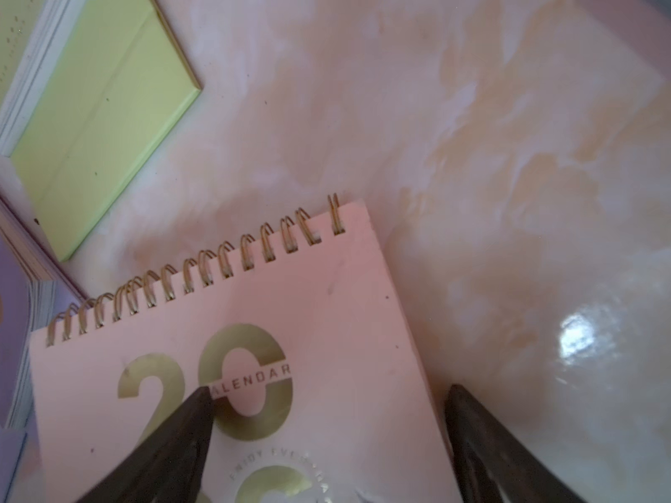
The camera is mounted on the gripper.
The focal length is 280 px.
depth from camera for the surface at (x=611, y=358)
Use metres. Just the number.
0.082
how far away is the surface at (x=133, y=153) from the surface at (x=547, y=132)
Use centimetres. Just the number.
16.9
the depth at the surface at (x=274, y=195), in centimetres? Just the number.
11.3
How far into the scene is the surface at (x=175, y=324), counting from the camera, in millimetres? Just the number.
101
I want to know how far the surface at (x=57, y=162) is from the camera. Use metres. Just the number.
0.161
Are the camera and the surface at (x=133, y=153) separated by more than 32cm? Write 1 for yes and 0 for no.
0
